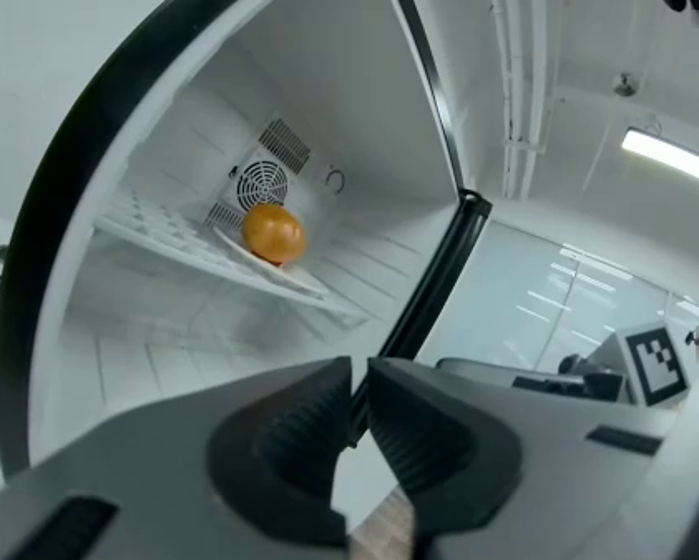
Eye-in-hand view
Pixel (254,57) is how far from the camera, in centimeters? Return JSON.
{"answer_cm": 23.1}
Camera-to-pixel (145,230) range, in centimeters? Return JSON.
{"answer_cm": 13.8}
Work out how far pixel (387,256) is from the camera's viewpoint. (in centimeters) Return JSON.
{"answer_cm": 41.1}
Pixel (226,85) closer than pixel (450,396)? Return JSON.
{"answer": false}
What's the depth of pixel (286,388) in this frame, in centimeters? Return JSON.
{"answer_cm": 8.1}
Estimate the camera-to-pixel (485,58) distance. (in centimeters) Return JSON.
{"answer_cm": 140.6}
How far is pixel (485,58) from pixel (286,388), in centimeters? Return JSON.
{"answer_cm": 253.4}
